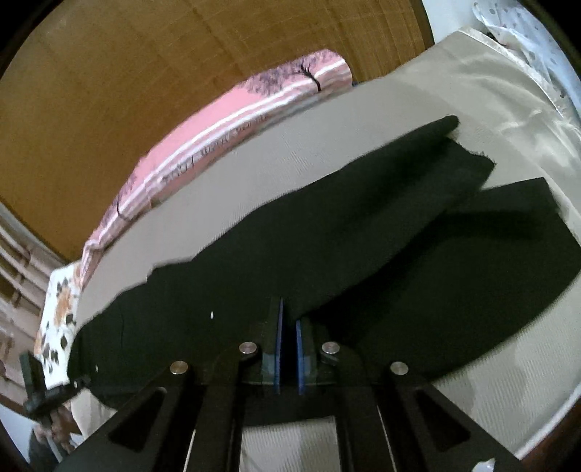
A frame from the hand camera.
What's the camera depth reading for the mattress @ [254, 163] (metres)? 0.364 metres.
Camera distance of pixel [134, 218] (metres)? 0.512 metres.
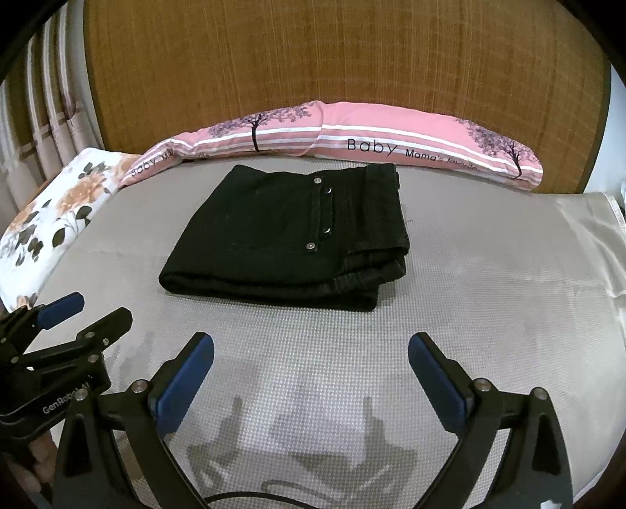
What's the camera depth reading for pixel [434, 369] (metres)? 0.082 metres.
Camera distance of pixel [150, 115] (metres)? 0.585 metres.
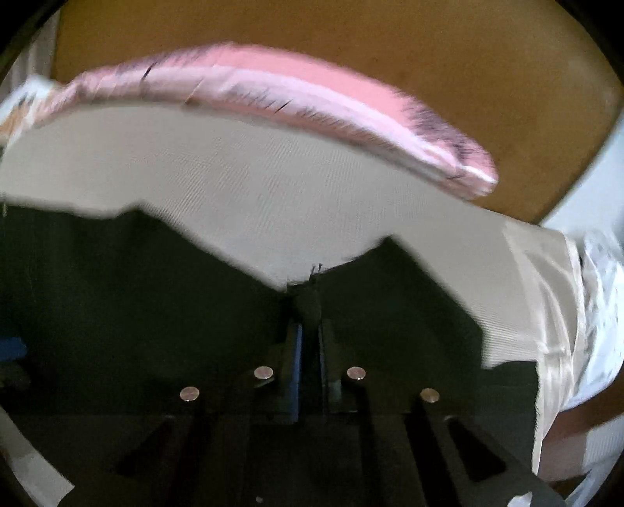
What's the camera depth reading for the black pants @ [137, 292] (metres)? 0.139 metres.
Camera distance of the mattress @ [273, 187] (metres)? 0.236 metres.
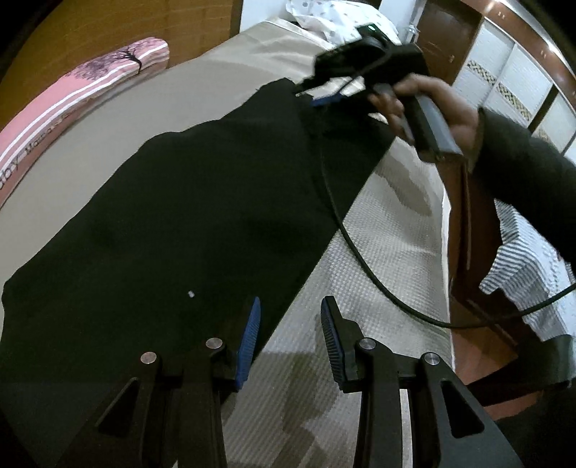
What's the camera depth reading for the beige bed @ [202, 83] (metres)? 0.304 metres.
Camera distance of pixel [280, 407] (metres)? 0.114 metres.
